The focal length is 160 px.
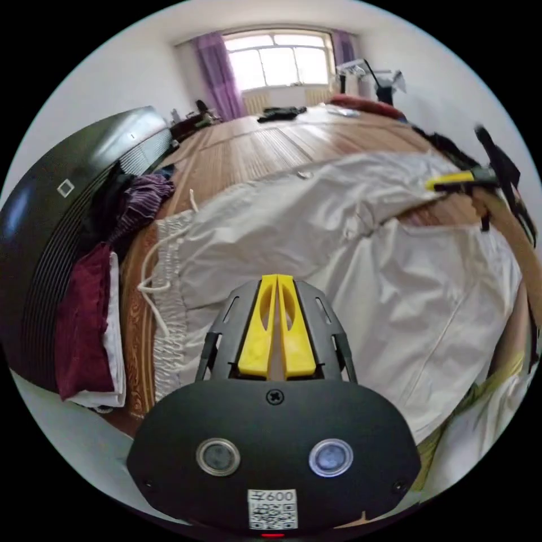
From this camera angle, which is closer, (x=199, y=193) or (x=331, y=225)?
(x=331, y=225)

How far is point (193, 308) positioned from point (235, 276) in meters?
0.081

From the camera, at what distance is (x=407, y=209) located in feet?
0.890

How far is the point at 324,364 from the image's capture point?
6.3 centimetres

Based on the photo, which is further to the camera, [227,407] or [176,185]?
[176,185]

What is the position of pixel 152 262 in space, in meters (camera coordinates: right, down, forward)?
(-0.270, -0.030, 0.291)

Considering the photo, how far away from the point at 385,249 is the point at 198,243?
32.1 centimetres

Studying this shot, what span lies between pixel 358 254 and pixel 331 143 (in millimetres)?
537

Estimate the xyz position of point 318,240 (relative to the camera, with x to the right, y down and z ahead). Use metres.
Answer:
(0.067, -0.055, 0.238)

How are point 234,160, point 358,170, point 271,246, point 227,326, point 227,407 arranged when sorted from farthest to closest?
point 234,160
point 358,170
point 271,246
point 227,326
point 227,407

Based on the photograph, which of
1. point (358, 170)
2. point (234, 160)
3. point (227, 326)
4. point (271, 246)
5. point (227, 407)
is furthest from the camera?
point (234, 160)

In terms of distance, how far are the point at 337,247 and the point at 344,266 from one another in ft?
0.108

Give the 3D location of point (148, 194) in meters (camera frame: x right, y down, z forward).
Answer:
(-0.409, -0.264, 0.376)

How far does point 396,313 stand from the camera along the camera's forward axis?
0.616 feet

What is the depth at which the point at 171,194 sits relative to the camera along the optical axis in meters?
0.434

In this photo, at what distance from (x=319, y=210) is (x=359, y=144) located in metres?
0.514

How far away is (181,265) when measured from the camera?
25.5 cm

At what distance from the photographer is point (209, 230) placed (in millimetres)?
266

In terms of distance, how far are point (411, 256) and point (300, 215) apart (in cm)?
21.5

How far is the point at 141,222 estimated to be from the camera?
1.239ft

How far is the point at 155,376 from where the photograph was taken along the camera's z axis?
0.184 meters

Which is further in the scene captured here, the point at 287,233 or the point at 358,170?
the point at 358,170

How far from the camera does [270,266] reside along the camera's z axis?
234 millimetres
